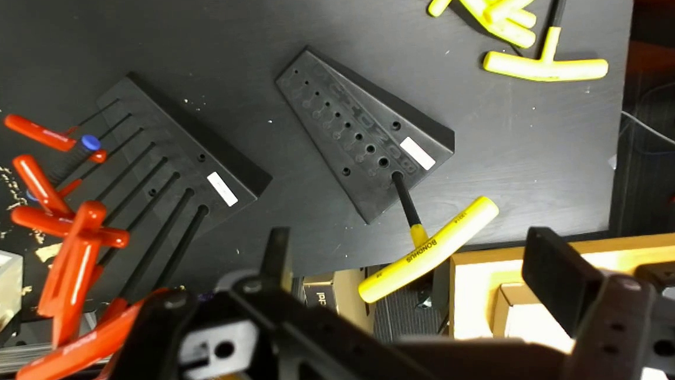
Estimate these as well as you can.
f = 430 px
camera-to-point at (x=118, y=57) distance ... 46.4cm.
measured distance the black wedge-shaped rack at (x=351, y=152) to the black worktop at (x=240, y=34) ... 17.4cm.
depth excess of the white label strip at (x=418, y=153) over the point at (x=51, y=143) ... 21.8cm.
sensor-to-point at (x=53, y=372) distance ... 25.1cm.
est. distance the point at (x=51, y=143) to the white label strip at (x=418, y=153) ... 34.2cm.
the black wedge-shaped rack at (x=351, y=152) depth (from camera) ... 48.5cm.
